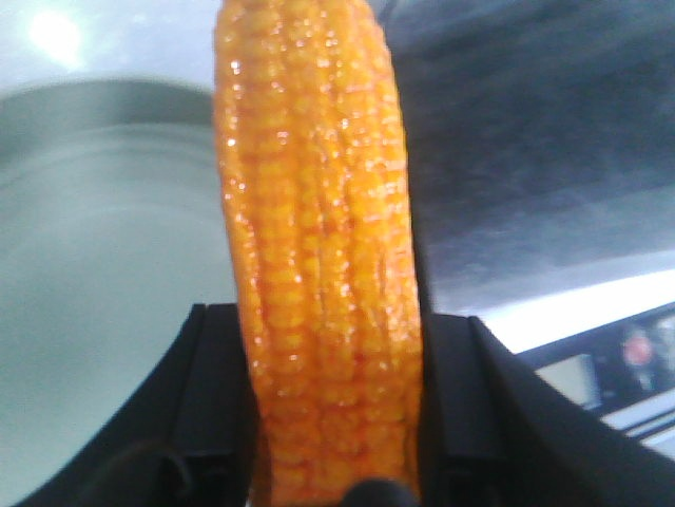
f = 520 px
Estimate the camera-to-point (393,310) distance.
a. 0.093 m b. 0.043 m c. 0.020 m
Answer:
a. 0.093 m
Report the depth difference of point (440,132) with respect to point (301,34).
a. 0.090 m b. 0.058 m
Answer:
a. 0.090 m
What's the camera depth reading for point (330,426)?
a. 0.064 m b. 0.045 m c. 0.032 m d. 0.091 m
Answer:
d. 0.091 m
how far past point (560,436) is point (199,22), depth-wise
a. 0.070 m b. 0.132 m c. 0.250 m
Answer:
b. 0.132 m
